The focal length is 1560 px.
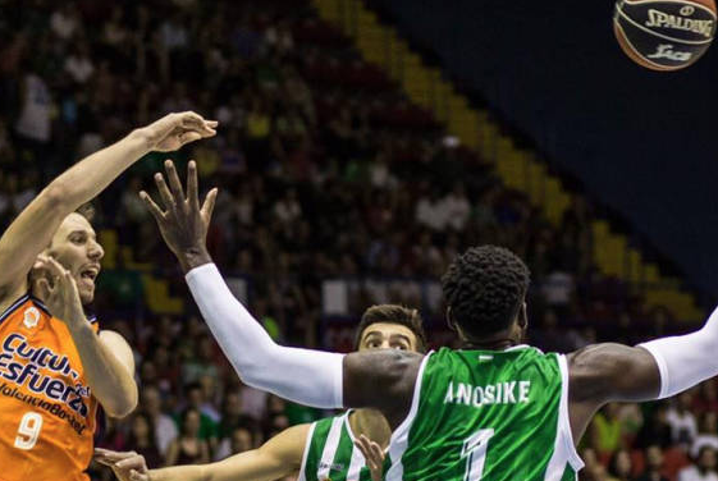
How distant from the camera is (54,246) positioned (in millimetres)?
5740

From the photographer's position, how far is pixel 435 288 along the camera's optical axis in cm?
1858

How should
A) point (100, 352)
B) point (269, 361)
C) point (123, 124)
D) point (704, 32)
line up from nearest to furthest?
point (269, 361) → point (100, 352) → point (704, 32) → point (123, 124)

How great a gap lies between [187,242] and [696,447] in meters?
12.9

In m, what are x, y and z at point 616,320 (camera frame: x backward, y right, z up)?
(-19.57, 3.23, -1.00)

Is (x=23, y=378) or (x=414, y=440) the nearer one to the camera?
(x=414, y=440)

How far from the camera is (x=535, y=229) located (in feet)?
68.7

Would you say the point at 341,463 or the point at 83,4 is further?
the point at 83,4

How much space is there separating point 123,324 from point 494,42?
36.4 feet

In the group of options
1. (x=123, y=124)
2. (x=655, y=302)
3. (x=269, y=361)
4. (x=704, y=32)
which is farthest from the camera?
(x=655, y=302)

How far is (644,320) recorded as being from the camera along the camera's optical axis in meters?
20.1

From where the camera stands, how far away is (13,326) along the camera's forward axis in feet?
18.3

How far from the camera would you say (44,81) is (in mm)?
17677

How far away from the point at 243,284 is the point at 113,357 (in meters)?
11.0

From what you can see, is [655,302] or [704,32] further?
[655,302]

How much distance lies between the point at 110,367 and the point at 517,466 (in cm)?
166

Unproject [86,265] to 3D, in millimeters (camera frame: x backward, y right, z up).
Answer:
(-5745, -999, -92)

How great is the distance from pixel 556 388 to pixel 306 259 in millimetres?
13576

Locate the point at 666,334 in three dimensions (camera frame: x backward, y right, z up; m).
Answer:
(-19.29, 3.80, -1.16)

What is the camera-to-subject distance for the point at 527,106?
24.3 meters

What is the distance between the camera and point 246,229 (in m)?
17.6

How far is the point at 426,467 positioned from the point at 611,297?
54.2 ft

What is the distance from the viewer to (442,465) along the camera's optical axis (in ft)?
14.0
